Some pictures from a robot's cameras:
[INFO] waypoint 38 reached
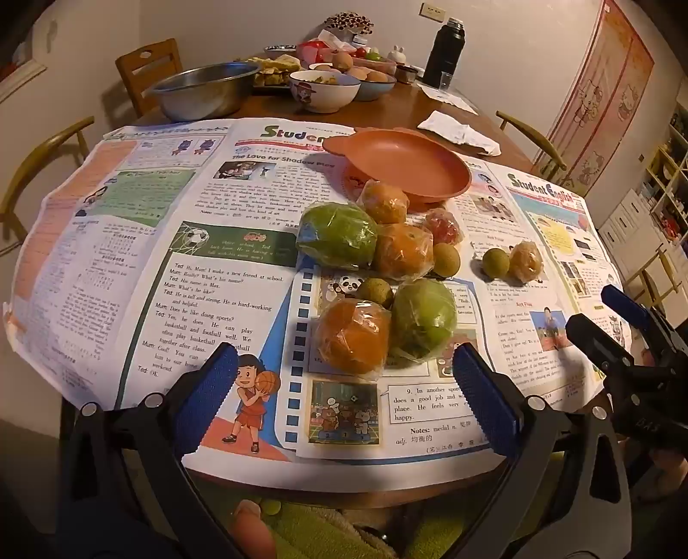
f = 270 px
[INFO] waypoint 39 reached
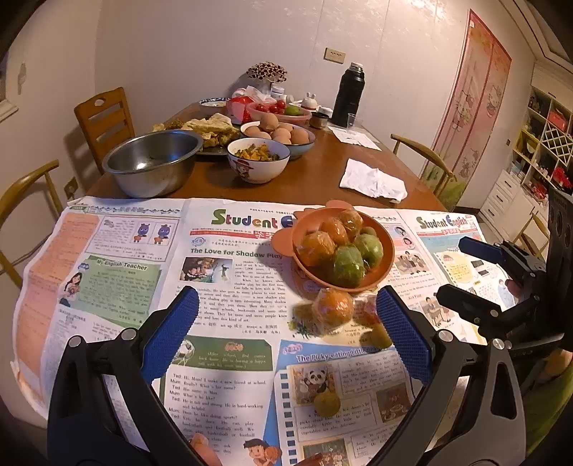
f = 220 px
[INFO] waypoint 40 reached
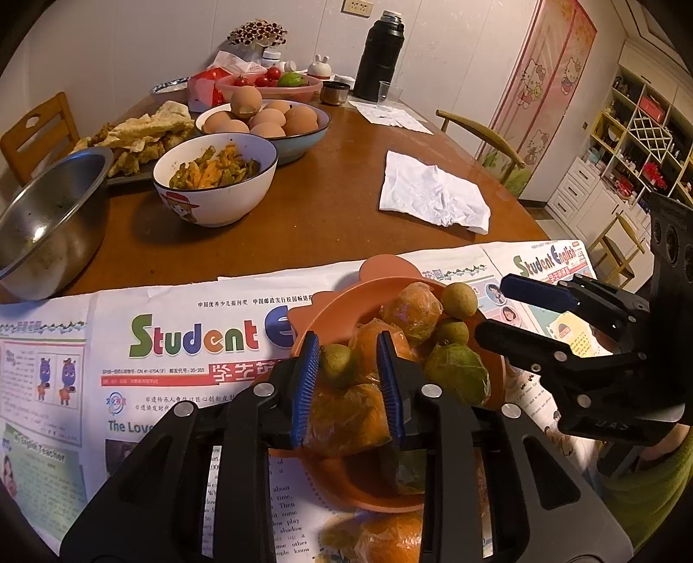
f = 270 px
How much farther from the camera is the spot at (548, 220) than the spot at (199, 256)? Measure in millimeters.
2037mm
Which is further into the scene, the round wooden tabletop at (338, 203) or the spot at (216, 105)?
The spot at (216, 105)
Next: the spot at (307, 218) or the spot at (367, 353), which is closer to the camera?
The spot at (367, 353)
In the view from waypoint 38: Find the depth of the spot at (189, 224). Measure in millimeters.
191mm
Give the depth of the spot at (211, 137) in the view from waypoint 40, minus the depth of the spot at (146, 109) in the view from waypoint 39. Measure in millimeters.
-690mm
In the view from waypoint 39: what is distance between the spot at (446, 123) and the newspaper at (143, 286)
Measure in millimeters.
2026mm
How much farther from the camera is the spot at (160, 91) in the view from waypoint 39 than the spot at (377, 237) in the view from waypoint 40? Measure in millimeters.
618mm
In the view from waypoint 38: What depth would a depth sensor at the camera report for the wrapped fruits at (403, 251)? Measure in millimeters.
170mm
